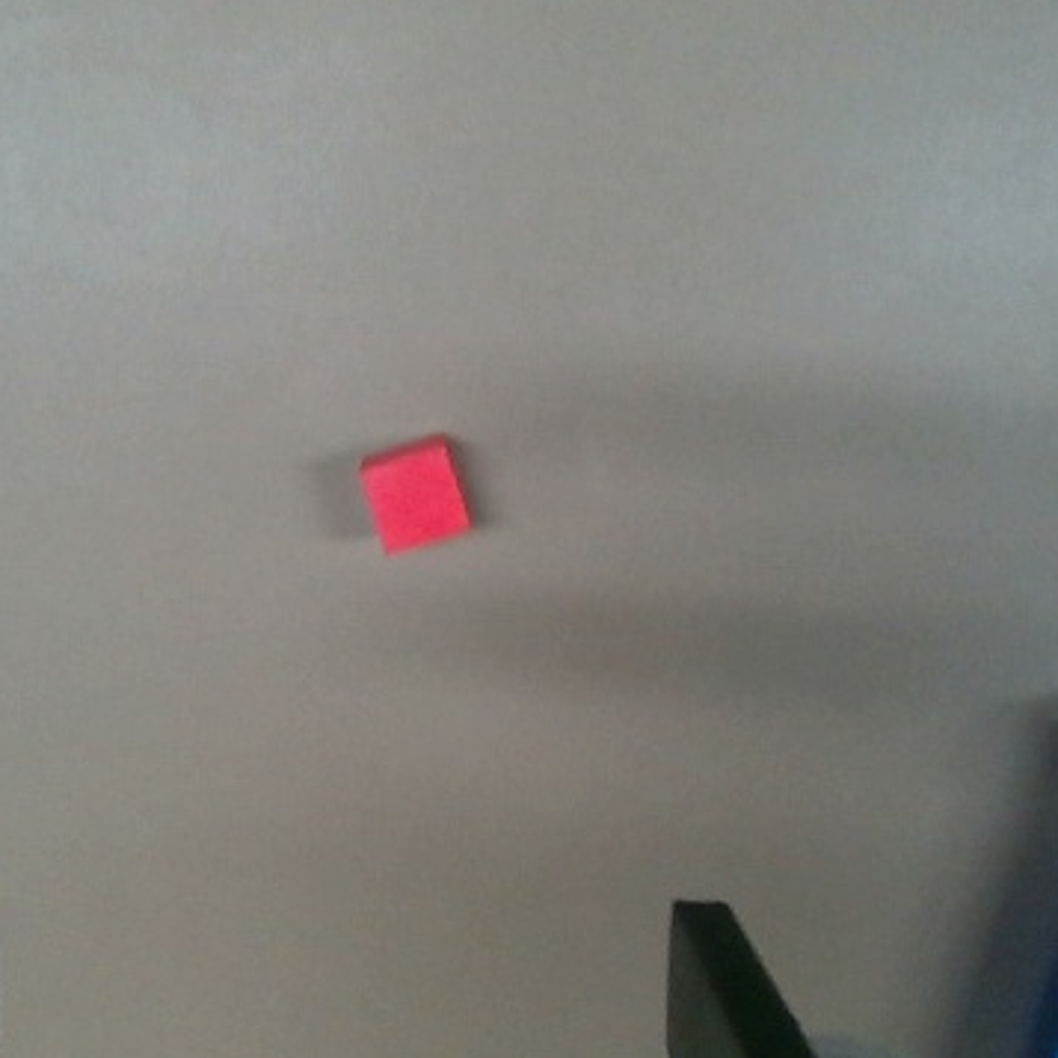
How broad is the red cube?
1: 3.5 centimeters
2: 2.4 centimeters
1
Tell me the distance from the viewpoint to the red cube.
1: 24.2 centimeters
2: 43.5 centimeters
2
